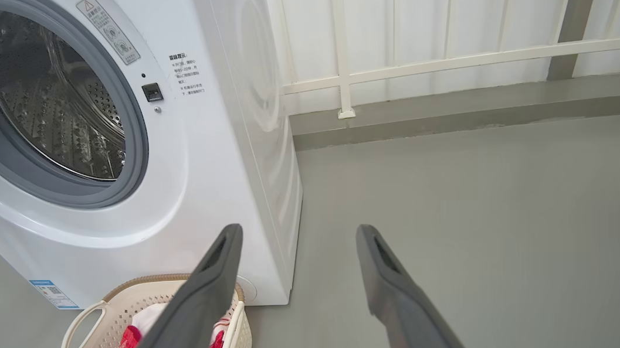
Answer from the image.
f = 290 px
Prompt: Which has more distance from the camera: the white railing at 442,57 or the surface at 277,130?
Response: The white railing at 442,57.

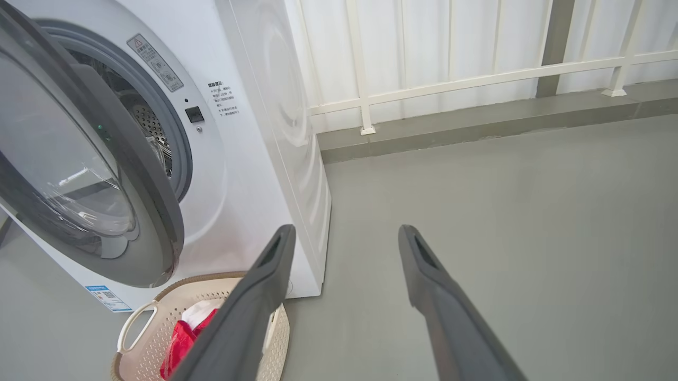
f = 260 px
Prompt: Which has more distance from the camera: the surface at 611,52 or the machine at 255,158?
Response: The surface at 611,52.

